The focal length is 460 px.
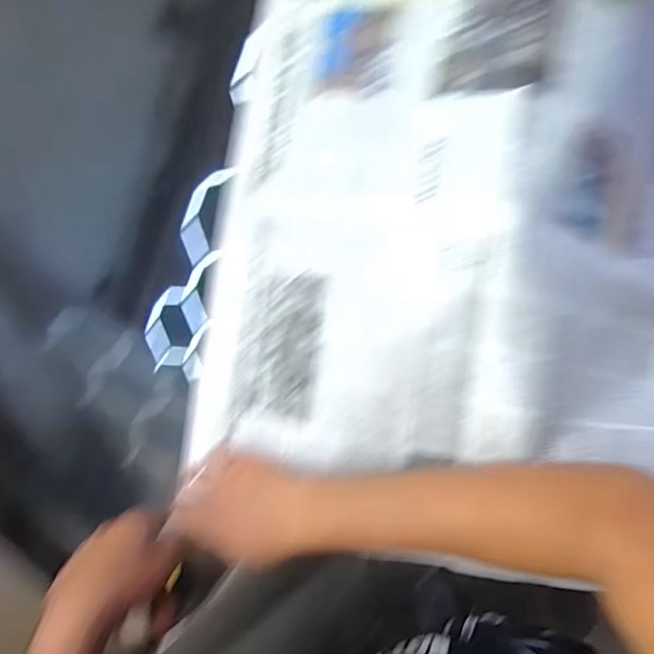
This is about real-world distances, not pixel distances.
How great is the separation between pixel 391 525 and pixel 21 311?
796 millimetres

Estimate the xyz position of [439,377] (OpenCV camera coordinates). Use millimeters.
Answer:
(102, 46, 395)

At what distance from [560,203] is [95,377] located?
109.0 cm

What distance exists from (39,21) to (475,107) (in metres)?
1.320

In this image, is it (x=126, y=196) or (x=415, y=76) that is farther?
(x=126, y=196)

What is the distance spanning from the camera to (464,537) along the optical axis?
284mm

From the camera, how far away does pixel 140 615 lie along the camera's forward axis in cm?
42.4

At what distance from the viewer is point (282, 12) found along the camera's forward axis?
51.9 centimetres

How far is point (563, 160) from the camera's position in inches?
15.01

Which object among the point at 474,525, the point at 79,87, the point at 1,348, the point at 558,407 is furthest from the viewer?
the point at 79,87

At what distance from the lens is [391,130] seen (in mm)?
439

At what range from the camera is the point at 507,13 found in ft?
1.362

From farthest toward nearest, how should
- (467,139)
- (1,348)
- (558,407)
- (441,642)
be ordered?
(1,348), (441,642), (467,139), (558,407)

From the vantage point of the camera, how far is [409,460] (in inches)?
15.86

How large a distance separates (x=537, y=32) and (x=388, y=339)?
28.8cm

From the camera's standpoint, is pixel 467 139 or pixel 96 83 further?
pixel 96 83

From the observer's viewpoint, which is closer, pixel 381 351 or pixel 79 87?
pixel 381 351

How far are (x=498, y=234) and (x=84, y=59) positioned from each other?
144.9cm

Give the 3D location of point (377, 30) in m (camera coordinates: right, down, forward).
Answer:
(0.055, -0.278, 0.468)

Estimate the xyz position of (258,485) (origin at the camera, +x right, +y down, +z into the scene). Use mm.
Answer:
(-54, 138, 397)

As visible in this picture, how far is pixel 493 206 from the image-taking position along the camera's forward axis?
1.263 ft

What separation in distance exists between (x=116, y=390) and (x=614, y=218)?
114.0 cm

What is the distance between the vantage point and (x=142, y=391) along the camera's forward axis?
1287 mm
